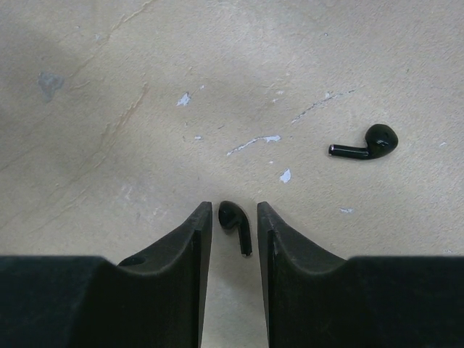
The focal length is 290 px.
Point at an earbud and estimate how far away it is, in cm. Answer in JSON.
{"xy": [230, 215], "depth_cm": 15.4}
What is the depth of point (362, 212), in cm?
15.1
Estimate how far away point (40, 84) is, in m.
0.172
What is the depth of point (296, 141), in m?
0.154
